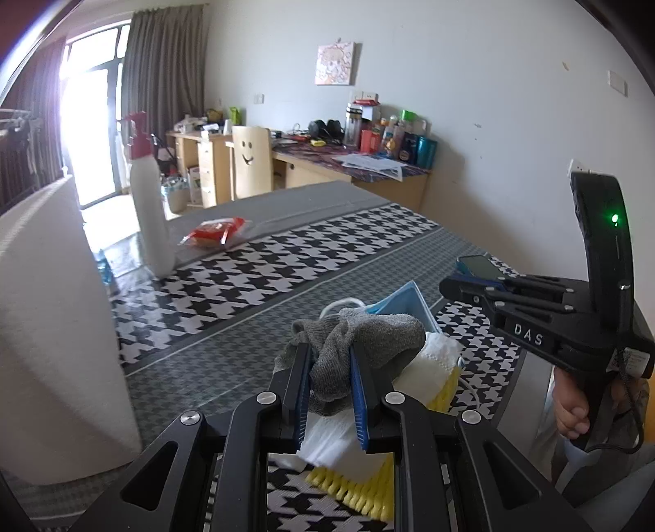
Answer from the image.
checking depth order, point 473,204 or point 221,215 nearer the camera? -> point 221,215
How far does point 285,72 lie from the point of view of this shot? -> about 1341 mm
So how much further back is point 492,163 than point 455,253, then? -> about 414 mm
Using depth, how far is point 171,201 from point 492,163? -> about 2483 mm
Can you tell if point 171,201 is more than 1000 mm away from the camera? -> yes
